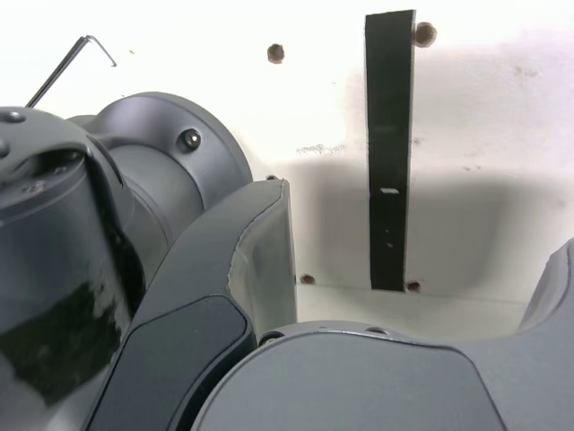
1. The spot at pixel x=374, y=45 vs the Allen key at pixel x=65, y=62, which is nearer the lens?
The spot at pixel x=374, y=45.
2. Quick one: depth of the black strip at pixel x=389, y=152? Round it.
17 cm.
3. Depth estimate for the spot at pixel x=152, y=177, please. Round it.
16 cm.
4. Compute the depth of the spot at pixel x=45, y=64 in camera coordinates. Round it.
20 cm.
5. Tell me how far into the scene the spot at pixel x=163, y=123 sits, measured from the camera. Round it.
18 cm.
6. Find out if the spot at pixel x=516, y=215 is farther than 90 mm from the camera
Yes.
